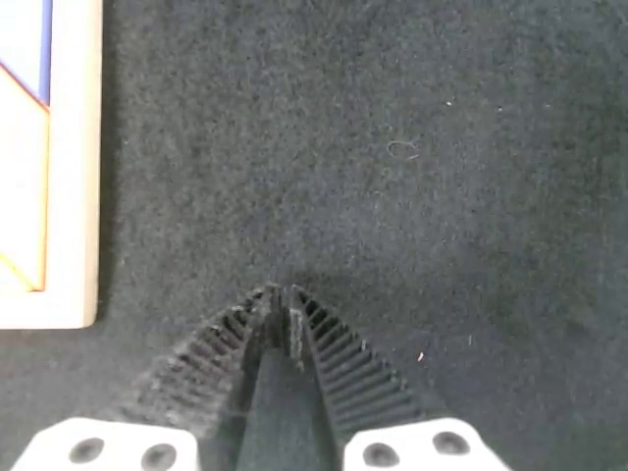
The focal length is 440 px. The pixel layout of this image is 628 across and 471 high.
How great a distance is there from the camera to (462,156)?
14.3 centimetres

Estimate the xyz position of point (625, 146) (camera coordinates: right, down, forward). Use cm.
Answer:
(10.0, -2.6, 14.1)

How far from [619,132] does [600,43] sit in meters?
0.03

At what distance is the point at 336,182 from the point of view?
142mm

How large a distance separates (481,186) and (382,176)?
1.26 inches

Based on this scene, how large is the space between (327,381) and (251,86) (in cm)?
9.4

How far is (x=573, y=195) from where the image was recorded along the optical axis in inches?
5.68

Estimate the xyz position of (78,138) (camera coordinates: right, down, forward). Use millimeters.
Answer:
(-68, -27, 133)

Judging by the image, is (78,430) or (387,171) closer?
(78,430)

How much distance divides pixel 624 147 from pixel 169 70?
0.478 feet

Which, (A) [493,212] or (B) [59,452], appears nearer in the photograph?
(B) [59,452]

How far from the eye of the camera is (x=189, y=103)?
141 mm

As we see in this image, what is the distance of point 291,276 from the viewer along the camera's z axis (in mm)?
141

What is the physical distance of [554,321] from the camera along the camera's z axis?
144 mm

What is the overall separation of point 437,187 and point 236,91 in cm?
7.1

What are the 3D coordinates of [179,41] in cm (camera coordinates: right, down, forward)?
(-4.1, -5.9, 14.1)

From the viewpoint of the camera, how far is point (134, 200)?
0.459ft

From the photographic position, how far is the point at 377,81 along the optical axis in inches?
5.62

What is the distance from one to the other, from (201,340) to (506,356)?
0.322ft

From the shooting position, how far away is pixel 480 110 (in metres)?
0.14
